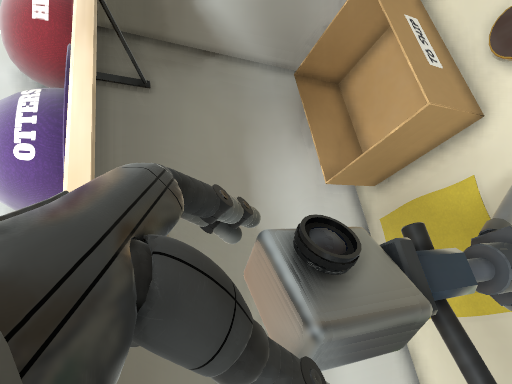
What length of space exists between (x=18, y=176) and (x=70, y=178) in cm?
15.7

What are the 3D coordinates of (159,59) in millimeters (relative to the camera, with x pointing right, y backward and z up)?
(-211, -732, 290)

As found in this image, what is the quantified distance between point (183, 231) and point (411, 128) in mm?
418

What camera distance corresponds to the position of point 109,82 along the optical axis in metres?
0.651

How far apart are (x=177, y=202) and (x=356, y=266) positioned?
94mm

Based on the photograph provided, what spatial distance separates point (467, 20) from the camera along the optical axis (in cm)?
58.2

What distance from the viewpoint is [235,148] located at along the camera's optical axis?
714 mm

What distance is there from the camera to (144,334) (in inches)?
2.89

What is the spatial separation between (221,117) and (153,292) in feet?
2.267

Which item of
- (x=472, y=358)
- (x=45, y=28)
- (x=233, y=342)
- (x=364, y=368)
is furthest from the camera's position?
(x=364, y=368)

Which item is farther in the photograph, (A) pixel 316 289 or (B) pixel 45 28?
(B) pixel 45 28

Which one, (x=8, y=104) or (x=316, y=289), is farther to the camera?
(x=8, y=104)

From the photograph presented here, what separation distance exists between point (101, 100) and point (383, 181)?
0.599 m

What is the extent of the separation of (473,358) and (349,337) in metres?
0.082

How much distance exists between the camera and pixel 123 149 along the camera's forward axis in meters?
0.602

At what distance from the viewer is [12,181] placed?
0.372m

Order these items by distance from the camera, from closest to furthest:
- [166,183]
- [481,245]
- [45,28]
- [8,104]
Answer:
[166,183]
[481,245]
[8,104]
[45,28]

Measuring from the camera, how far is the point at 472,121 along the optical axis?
0.561 m

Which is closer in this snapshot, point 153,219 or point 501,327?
point 153,219

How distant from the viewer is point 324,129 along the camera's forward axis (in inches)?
30.19

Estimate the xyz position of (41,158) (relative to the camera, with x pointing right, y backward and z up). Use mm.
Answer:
(-236, -368, 37)

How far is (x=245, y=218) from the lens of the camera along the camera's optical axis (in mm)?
168

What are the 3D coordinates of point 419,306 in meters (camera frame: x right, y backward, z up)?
(0.072, -0.147, -0.050)
